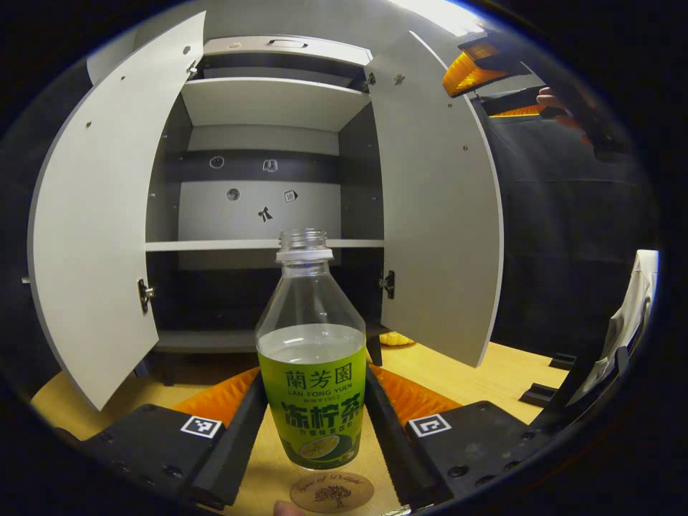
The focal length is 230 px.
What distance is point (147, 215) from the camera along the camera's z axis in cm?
29.7

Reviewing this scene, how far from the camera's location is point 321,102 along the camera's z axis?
0.507 meters

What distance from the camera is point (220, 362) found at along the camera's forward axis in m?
0.447

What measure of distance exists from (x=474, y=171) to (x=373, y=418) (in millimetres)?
326

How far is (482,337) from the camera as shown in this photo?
0.251 meters

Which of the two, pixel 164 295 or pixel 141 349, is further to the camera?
pixel 164 295

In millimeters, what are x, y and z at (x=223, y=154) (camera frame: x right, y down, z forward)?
(-355, -364, 560)

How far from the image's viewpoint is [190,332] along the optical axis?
0.350 meters

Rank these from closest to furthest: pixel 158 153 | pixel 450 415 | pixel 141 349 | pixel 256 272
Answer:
pixel 450 415 → pixel 141 349 → pixel 158 153 → pixel 256 272

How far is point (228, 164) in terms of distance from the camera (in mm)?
571

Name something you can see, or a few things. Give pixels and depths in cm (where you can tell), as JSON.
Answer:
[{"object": "white cloth", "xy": [634, 309]}, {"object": "wooden table", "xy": [487, 373], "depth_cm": 39.5}, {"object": "round wooden coaster", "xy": [332, 491]}, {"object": "clear bottle", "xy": [312, 373]}]

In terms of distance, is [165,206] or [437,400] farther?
[165,206]

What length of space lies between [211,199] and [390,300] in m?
0.565

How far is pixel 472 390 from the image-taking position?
1.121 ft

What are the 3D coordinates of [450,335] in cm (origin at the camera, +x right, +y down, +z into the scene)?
(16.4, 12.9, 30.2)

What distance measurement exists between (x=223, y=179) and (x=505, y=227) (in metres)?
1.350

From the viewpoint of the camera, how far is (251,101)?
1.477 feet

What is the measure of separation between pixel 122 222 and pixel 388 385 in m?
0.370
